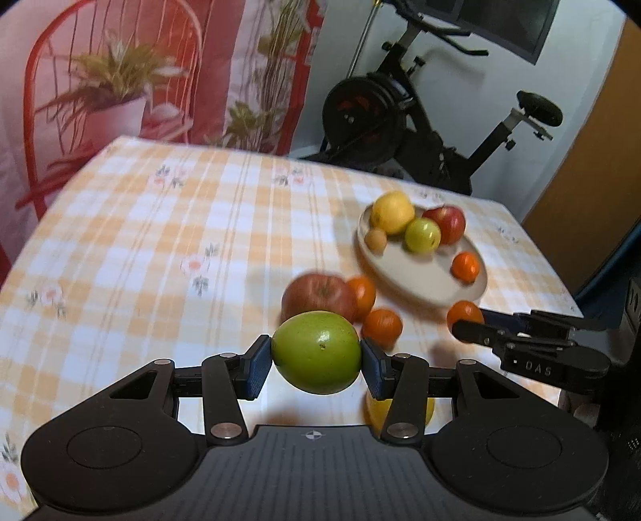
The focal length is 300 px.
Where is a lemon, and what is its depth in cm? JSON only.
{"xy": [392, 210], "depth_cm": 37.2}
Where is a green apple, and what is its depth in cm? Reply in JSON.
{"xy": [315, 346], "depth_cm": 13.2}
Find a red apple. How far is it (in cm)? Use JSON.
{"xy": [450, 219], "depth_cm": 37.6}
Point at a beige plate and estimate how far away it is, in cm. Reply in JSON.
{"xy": [424, 277], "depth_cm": 36.1}
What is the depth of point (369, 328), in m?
0.271
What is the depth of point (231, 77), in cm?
63.5
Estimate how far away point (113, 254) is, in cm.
27.3
